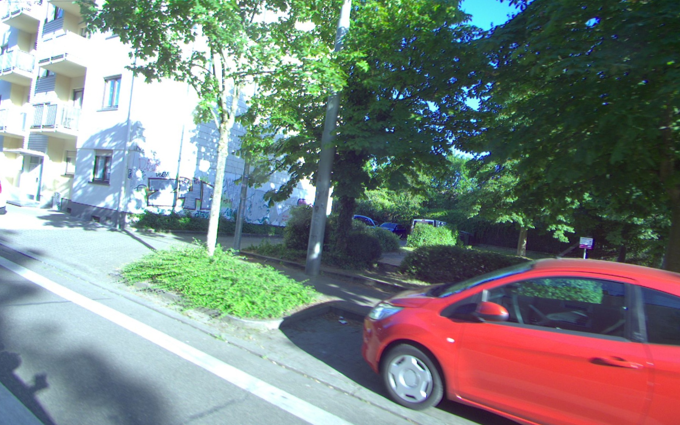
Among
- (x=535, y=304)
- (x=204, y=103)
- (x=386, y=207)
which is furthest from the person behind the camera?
(x=386, y=207)

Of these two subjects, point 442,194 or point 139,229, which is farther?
point 442,194

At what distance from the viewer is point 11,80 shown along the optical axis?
19389 mm

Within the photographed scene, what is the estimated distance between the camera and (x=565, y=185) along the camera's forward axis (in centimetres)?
686

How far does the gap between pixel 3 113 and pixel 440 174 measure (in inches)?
829

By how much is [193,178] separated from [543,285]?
14.5 meters

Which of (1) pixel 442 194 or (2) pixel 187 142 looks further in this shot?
(1) pixel 442 194

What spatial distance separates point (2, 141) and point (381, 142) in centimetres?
2264

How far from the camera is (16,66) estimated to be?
58.7 ft

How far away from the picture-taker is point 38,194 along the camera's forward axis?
693 inches

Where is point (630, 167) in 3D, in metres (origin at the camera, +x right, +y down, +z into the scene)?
(4.16, -0.62, 5.34)

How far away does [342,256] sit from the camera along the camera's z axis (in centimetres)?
963

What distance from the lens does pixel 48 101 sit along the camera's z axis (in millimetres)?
17105

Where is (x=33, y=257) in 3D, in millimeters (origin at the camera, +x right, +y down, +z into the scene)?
(-6163, 873, 7474)

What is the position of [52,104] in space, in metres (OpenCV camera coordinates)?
(-11.76, -4.22, 15.27)

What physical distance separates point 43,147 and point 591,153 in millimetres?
20898

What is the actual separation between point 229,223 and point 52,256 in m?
9.16

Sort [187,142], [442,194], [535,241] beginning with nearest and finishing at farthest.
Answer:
[187,142] → [535,241] → [442,194]

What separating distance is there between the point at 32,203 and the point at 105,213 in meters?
6.31

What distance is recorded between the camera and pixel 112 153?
1409 centimetres

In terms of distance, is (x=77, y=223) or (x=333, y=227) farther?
(x=77, y=223)

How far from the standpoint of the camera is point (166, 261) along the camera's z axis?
600 centimetres

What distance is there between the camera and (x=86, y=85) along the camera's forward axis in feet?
50.2
